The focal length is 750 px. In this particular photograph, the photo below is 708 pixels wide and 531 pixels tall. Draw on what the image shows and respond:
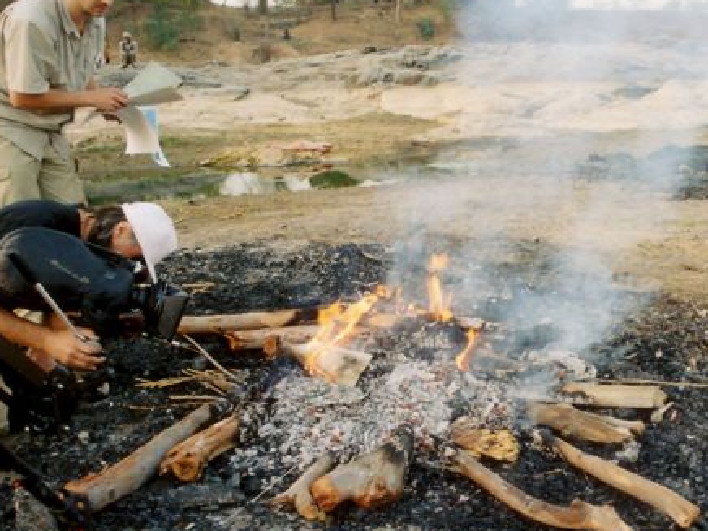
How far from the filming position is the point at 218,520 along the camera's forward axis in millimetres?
3524

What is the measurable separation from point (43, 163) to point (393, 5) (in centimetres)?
4308

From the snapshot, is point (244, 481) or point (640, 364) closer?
point (244, 481)

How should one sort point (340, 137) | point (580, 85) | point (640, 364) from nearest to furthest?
point (640, 364)
point (340, 137)
point (580, 85)

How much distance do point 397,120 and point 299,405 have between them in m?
17.0

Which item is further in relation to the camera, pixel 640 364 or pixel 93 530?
pixel 640 364

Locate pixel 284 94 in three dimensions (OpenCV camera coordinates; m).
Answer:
(-2.21, -5.58, 24.81)

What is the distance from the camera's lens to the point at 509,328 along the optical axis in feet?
16.1

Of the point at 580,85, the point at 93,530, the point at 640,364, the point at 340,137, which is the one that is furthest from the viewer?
the point at 580,85

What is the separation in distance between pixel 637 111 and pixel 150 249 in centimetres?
1781

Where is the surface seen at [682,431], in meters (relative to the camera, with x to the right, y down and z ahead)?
(1.74, 0.88, 3.85)

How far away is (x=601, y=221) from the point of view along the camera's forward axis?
26.7 feet

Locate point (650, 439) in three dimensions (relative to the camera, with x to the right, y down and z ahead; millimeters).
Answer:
(1543, 907, 3800)

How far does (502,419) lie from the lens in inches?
155

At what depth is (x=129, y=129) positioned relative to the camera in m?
4.89

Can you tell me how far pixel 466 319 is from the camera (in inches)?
190

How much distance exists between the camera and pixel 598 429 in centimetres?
375

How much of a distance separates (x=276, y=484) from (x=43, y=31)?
2.84 meters

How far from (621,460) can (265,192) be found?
8.90 metres

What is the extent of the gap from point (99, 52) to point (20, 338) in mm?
2281

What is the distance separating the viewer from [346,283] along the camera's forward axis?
5920mm

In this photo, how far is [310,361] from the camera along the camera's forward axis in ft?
14.4

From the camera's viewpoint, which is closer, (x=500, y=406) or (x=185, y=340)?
(x=500, y=406)
